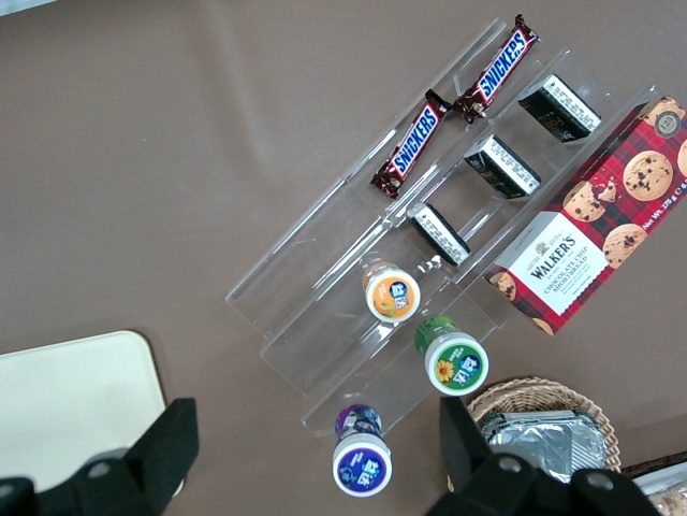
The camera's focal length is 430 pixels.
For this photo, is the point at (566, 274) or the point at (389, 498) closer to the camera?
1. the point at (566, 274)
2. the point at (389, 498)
1
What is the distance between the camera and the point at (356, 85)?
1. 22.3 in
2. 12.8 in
1
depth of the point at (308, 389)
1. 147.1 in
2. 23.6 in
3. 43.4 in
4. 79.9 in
2
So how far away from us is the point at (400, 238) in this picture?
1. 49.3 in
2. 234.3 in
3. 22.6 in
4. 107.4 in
3
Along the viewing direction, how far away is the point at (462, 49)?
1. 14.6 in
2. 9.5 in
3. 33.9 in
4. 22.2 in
4
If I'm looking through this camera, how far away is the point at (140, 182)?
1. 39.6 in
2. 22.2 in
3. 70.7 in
2
